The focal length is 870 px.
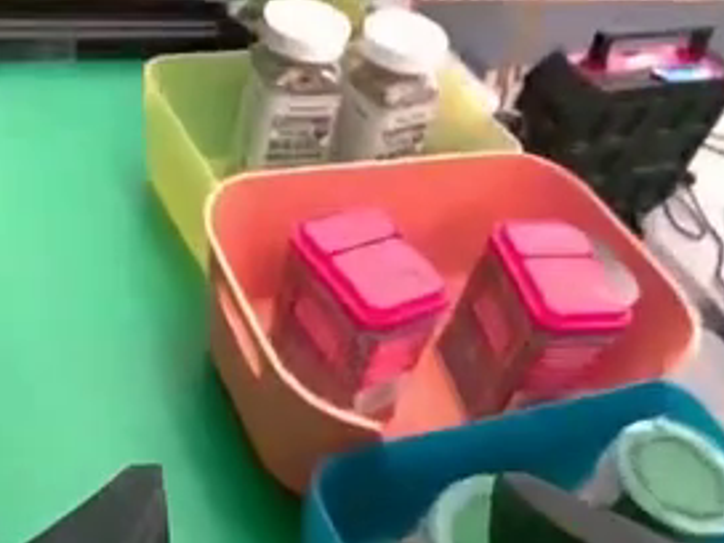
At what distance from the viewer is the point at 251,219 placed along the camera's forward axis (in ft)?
1.329

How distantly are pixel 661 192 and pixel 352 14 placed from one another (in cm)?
190.9

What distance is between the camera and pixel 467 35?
2.931 metres

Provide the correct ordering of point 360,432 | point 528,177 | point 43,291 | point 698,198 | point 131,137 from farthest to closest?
1. point 698,198
2. point 131,137
3. point 528,177
4. point 43,291
5. point 360,432

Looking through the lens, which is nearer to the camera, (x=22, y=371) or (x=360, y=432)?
(x=360, y=432)

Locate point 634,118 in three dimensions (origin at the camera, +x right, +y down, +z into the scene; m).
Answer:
(0.596, -0.333, 2.038)

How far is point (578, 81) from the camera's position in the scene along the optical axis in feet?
6.286

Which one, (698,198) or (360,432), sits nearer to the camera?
(360,432)

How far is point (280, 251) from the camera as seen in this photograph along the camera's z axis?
0.424 m

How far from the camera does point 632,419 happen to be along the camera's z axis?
15.22 inches

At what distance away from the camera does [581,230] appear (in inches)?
18.06

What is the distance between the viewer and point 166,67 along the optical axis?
0.485 meters

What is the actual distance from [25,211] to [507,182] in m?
0.259

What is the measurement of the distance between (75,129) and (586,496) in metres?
0.381

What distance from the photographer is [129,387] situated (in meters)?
0.389

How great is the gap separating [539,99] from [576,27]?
1.278 metres

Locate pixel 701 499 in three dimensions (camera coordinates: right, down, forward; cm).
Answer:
(10.6, 7.2, 27.9)

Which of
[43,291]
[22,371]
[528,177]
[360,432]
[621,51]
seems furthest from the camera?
[621,51]

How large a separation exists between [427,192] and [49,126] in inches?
9.55

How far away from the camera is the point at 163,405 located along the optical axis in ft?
1.268

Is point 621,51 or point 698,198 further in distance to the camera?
point 698,198

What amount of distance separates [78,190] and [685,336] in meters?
0.325

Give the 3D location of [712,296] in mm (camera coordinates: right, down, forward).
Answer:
(787, 64, 2067)
